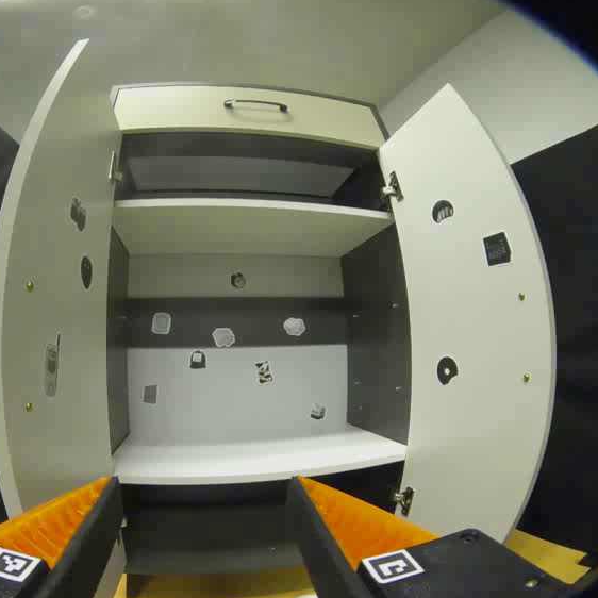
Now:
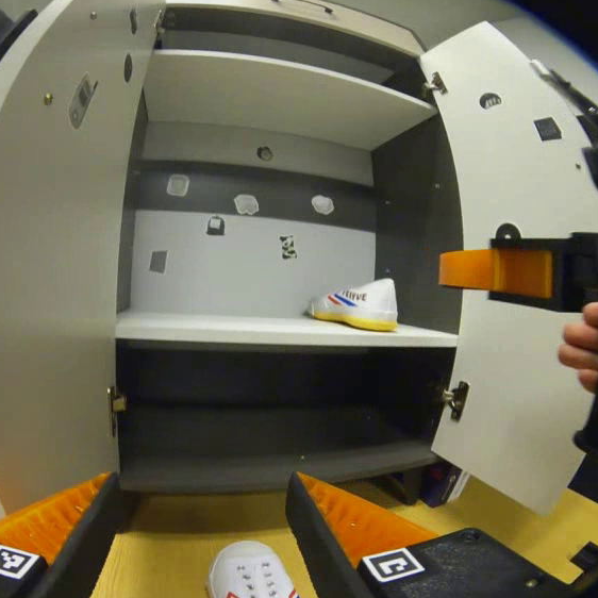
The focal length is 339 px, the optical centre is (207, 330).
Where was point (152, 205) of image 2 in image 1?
[140, 344]
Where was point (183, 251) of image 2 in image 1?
[171, 384]
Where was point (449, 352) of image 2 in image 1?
[399, 465]
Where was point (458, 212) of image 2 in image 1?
[408, 339]
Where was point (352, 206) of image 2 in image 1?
[323, 323]
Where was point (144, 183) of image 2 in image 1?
[130, 324]
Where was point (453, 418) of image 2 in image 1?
[406, 516]
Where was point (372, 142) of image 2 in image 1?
[341, 249]
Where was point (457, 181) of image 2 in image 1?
[411, 303]
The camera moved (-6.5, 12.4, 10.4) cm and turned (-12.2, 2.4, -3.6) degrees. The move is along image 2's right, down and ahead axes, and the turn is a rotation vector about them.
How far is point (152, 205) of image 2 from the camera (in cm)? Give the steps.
Same point in image 1: (140, 344)
Lens distortion: too large to triangulate
Depth by eye ≈ 58.3 cm
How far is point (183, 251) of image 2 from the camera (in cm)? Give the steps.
Same point in image 1: (171, 384)
Lens distortion: too large to triangulate
Depth by eye ≈ 60.3 cm
